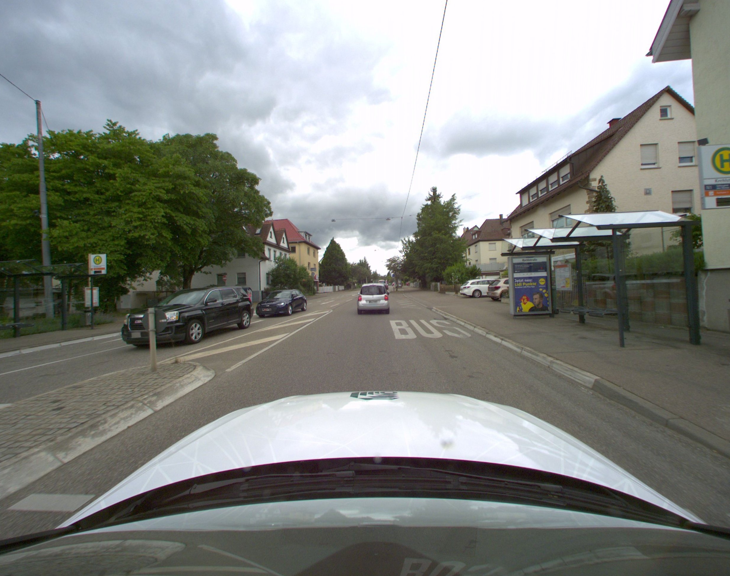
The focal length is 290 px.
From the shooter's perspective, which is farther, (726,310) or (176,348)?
(176,348)

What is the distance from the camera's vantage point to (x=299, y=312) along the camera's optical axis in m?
17.7

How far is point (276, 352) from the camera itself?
6.58 meters

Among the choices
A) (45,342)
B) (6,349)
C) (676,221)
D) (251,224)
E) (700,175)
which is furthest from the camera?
(251,224)

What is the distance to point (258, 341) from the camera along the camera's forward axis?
26.8 feet

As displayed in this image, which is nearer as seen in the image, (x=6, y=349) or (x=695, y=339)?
(x=695, y=339)

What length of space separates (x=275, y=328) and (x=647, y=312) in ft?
38.0

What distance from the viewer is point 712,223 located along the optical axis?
6303 mm

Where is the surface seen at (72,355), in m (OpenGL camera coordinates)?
(-8.04, -1.84, -8.10)

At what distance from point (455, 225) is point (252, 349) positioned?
3797 cm

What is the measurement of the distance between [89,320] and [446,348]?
1618 centimetres

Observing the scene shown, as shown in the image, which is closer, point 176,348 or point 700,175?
point 700,175

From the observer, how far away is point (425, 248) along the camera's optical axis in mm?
42284

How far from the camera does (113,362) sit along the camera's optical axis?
648cm

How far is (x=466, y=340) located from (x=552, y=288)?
15.6ft

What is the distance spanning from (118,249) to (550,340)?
2057 cm

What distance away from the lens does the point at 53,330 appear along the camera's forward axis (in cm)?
1260

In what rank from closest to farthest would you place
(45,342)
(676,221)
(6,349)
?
(676,221) → (6,349) → (45,342)

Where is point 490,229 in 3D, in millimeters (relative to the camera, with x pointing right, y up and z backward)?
(23201, 10684, -52368)

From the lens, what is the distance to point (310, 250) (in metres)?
54.4

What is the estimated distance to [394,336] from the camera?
8366 mm

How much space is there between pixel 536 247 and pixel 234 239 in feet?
79.2

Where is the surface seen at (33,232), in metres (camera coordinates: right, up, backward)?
(-18.23, 3.01, -16.09)
